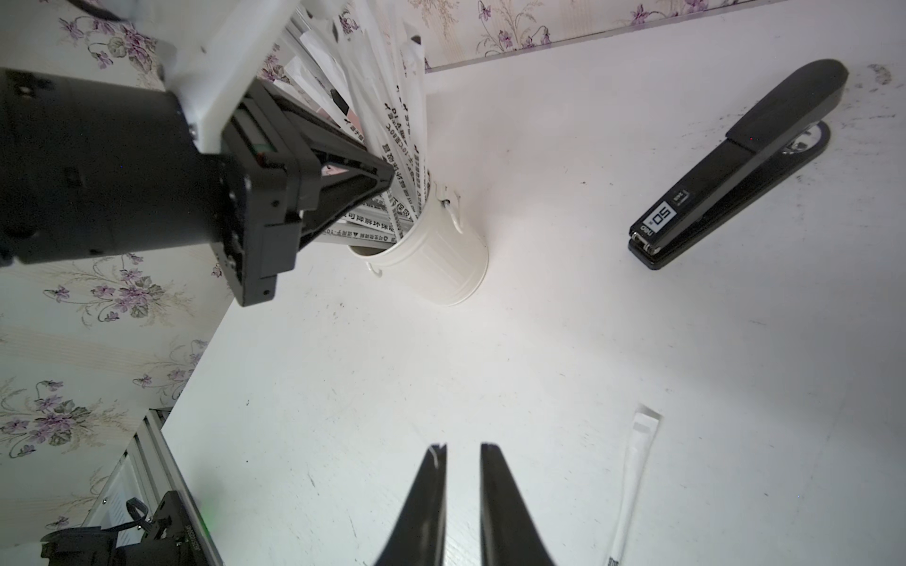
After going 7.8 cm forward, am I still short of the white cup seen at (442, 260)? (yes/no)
yes
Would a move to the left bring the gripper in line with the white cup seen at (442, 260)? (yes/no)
yes
